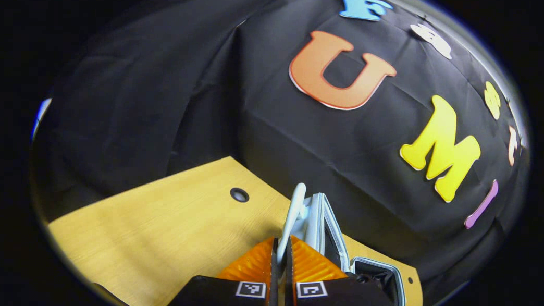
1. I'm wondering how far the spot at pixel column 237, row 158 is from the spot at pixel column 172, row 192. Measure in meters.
0.293 meters
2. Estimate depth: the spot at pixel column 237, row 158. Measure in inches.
21.5 inches
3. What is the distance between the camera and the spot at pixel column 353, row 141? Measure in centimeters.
42.3 centimeters
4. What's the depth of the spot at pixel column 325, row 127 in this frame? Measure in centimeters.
44.1 centimeters
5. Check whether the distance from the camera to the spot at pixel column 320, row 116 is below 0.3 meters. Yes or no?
no
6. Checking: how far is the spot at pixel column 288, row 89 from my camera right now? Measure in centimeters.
45.5 centimeters
